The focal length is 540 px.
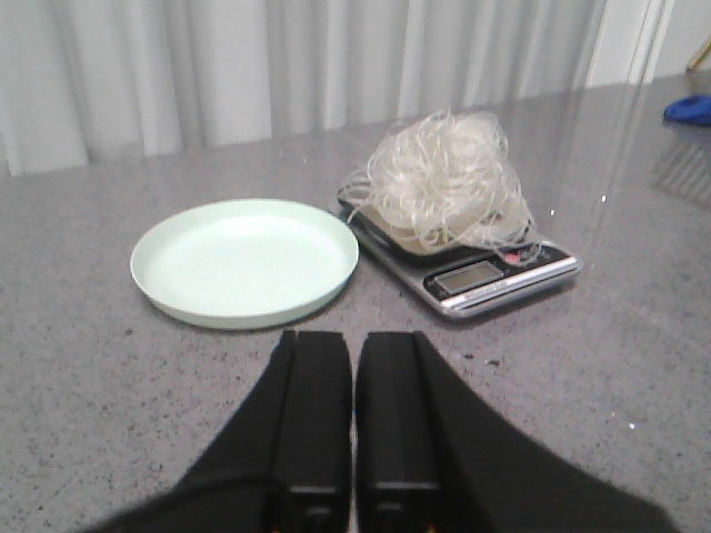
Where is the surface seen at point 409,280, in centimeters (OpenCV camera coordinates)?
(4.1, 3.0, 41.8)

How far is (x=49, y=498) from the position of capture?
275 millimetres

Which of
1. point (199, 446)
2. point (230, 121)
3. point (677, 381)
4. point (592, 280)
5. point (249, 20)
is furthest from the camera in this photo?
point (230, 121)

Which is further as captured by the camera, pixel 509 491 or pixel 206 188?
pixel 206 188

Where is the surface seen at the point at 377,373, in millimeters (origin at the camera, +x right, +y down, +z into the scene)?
(4, 24, 99)

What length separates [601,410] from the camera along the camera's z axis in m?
0.34

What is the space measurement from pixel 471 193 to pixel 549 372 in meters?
0.15

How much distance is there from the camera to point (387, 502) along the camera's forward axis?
0.07 m

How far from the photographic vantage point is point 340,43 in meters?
0.75

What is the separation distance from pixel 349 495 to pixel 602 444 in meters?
0.29

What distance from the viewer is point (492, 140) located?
462mm

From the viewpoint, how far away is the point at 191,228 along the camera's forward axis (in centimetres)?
49.8

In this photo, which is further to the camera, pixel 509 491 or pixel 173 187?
pixel 173 187

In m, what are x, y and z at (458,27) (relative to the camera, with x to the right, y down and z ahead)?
(0.159, -0.336, 0.857)

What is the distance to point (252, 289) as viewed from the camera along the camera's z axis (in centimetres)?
43.2

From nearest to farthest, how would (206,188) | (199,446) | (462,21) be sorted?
(199,446)
(206,188)
(462,21)

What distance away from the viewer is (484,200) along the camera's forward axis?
439 millimetres

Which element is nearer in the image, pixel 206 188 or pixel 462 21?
pixel 206 188

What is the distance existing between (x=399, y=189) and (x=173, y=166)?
0.34 m

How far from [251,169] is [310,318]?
0.31 metres

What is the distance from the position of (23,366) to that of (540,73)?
3.019 ft

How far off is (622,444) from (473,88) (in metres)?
0.71

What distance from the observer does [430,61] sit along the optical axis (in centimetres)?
85.9
